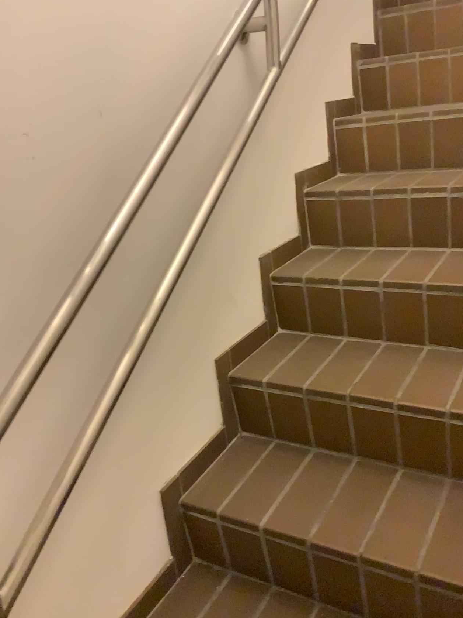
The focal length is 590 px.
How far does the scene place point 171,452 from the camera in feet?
4.32

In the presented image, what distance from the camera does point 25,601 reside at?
984mm

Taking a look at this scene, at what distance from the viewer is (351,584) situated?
1.18 metres

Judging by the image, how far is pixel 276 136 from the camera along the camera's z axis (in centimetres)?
163

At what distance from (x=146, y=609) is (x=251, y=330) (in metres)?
0.71

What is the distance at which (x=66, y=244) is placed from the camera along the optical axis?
1008 mm

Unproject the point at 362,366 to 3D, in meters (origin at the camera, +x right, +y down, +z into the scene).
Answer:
(0.32, 0.14, 1.43)

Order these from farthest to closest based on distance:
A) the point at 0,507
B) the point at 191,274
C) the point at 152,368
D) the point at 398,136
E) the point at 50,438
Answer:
the point at 398,136
the point at 191,274
the point at 152,368
the point at 50,438
the point at 0,507

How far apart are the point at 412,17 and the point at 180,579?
216 centimetres

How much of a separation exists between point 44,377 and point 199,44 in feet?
2.58

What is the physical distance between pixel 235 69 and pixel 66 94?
22.3 inches

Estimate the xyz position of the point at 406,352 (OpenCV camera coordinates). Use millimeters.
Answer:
(441, 108, 1480)

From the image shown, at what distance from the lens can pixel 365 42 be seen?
2187 millimetres

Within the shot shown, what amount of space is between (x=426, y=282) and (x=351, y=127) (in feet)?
2.38

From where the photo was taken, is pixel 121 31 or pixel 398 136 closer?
pixel 121 31

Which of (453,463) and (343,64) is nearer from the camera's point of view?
(453,463)

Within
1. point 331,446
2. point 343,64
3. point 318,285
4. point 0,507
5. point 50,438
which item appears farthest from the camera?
point 343,64

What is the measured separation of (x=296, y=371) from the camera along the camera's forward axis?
57.6 inches

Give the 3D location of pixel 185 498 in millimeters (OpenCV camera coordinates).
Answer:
(-104, 428, 1336)

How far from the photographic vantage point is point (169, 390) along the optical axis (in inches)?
50.7

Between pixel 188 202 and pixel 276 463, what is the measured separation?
2.12ft

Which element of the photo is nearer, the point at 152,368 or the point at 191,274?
the point at 152,368

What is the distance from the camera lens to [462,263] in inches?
59.4
